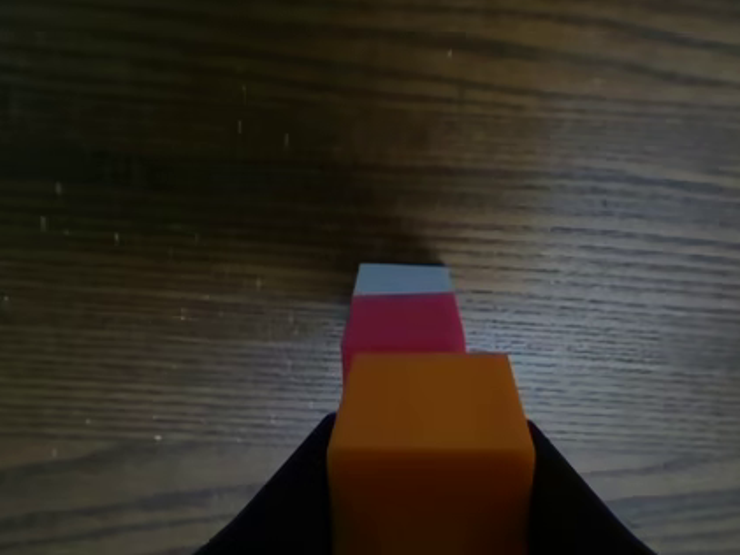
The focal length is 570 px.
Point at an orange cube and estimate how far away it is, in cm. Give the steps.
Pixel: (431, 455)
Edge pixels: (329, 454), (533, 454)
Size in pixels = 533 - 329 = 204 px
Physical size ≈ 2.6 cm
Distance = focal length * physical size / size in pixels = 570 * 2.6 / 204 = 7.3 cm
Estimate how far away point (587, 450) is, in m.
0.184
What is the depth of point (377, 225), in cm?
16.4
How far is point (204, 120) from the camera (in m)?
0.155
